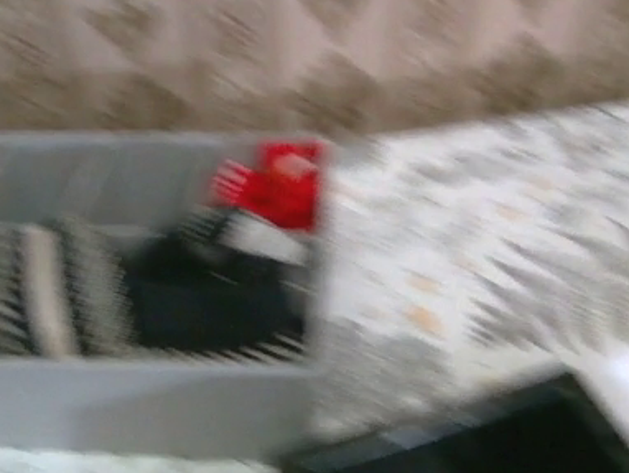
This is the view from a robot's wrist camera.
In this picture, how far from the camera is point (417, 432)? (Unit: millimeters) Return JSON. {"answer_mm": 225}
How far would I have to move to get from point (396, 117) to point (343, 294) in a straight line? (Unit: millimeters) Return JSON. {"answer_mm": 195}
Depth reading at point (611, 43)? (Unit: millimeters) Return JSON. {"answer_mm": 508}
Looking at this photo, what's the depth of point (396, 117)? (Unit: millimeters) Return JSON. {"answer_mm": 517}
